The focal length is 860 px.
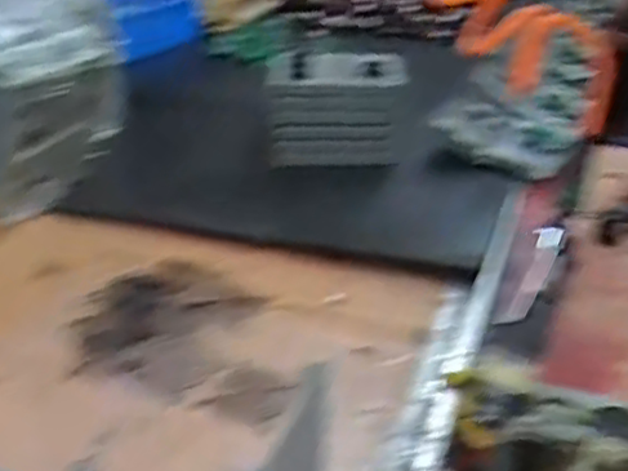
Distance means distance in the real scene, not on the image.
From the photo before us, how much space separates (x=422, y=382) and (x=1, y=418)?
12.72 inches

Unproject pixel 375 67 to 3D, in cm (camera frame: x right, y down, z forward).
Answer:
(6.9, -18.8, 96.0)

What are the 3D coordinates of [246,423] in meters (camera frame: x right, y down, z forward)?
(-0.050, 0.141, 0.638)

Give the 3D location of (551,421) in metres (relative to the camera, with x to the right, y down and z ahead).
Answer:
(0.180, 0.141, 0.654)

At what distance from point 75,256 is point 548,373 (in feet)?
1.53

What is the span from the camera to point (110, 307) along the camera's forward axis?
76.4 centimetres

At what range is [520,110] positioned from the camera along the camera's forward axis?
3.610 feet

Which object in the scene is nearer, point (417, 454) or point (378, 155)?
point (417, 454)

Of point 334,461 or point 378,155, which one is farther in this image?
point 378,155

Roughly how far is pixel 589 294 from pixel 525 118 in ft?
1.15

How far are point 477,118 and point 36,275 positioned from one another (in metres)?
0.57

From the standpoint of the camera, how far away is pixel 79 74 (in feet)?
2.78

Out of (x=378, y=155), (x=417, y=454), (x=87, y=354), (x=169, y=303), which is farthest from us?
(x=378, y=155)

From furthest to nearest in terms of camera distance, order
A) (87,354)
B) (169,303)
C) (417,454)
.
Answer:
(169,303) → (87,354) → (417,454)

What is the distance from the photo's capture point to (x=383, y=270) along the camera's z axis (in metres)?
0.83

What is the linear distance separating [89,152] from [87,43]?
17.6cm

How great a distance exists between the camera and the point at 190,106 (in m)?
1.07

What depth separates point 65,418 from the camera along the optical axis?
64.0cm

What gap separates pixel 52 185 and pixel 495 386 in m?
0.56

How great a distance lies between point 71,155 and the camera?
98.2 centimetres

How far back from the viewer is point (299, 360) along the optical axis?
0.70m

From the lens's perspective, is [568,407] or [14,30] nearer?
[568,407]

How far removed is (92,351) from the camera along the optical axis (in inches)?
28.03
